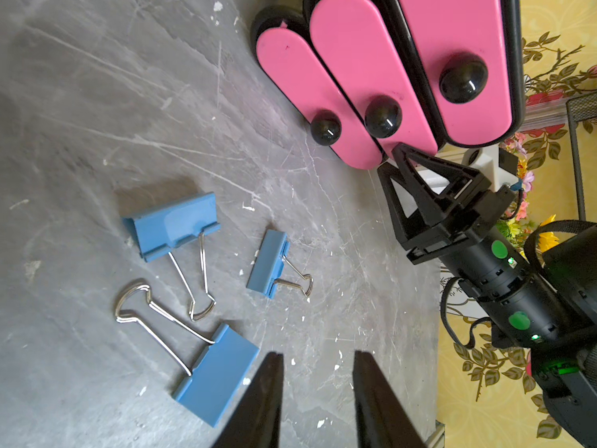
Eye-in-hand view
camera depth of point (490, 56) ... 6.8 inches
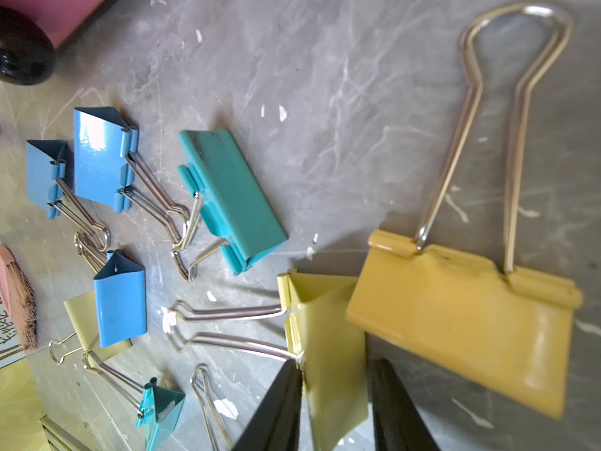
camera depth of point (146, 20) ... 5.3 inches
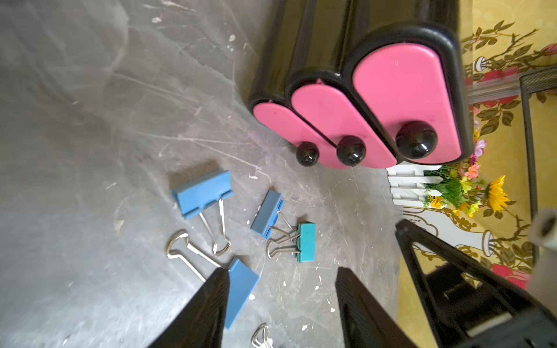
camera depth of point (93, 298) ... 5.4 inches
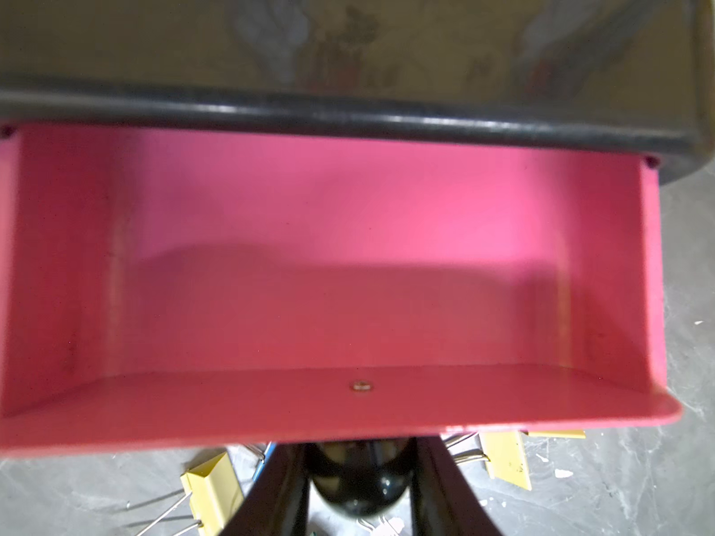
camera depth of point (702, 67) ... 2.9 inches
